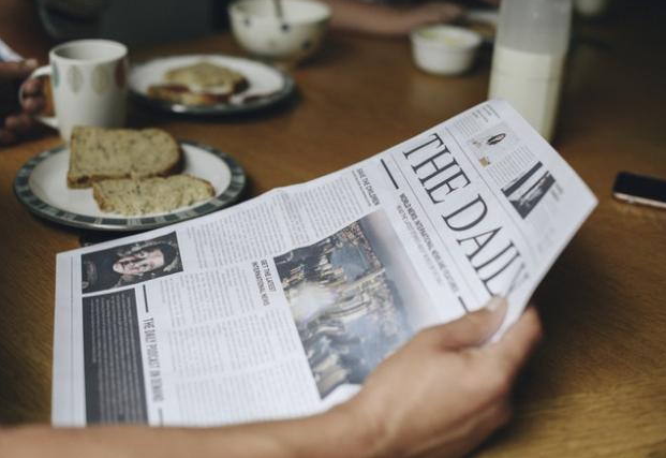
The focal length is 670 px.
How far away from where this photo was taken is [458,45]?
127 centimetres

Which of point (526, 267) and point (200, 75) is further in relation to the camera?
point (200, 75)

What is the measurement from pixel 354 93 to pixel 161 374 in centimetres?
75

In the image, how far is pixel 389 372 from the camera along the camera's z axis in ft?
1.51

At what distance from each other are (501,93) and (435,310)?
55cm

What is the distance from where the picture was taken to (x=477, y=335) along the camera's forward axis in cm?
48

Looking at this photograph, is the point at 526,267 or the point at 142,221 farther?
the point at 142,221

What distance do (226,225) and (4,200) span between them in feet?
0.94

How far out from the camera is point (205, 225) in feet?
2.27

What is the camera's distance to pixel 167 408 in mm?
491

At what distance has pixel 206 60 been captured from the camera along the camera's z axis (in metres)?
1.18

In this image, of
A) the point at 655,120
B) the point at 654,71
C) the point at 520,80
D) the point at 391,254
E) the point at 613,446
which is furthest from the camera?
the point at 654,71

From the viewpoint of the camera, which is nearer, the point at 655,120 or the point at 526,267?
the point at 526,267

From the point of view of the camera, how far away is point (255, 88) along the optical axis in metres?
1.13

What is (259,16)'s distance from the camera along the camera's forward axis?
1331mm

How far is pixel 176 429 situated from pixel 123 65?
62cm

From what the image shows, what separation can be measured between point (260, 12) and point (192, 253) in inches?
32.2

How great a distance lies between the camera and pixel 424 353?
465mm

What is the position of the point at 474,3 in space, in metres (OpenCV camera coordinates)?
(0.38, -0.61, 1.81)

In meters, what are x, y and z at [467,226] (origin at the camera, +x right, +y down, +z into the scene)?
(0.11, 0.00, 0.58)

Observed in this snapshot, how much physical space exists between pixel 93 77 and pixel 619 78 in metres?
0.99

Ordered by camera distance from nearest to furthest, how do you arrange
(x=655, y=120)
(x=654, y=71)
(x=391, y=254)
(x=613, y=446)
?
1. (x=613, y=446)
2. (x=391, y=254)
3. (x=655, y=120)
4. (x=654, y=71)

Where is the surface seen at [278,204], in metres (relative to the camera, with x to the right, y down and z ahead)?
(-0.06, -0.03, 0.71)
